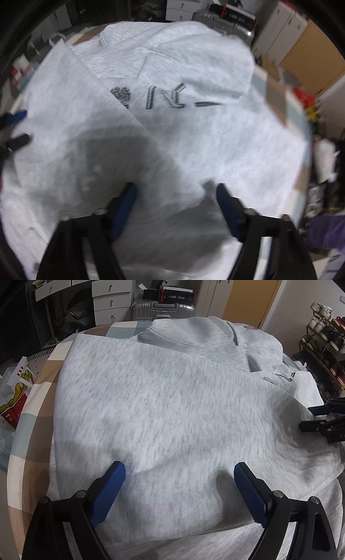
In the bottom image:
Input: Please tell me the depth of the silver suitcase @ (160, 309) as seen from the camera.
Output: It's 80.0 centimetres away.
Input: If you measured from the camera, how much farther would point (293, 353) be than point (198, 528)?
Output: Something like 104.5 centimetres.
Input: Given 7.1 centimetres, is the light grey hoodie @ (160, 404) nearer the camera than that?
Output: No
Input: how far away is point (286, 325) from the camera in this shot
Output: Maybe 110.4 centimetres.
